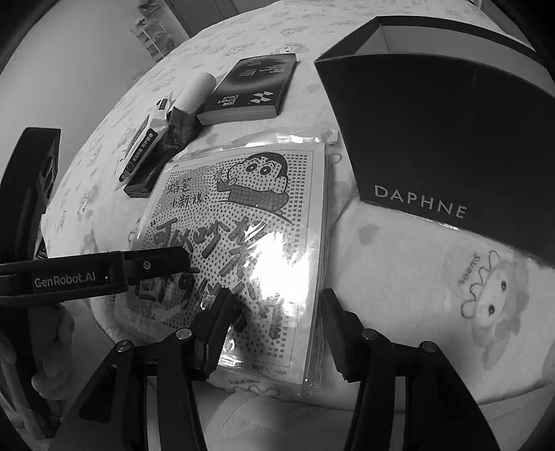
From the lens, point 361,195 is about 6 in away.
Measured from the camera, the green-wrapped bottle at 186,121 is 9 in away.
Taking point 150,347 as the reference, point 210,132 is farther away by 7 in.
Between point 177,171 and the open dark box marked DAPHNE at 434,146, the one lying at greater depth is point 177,171.
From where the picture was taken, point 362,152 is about 5 in away.
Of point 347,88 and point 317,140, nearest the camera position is point 347,88.
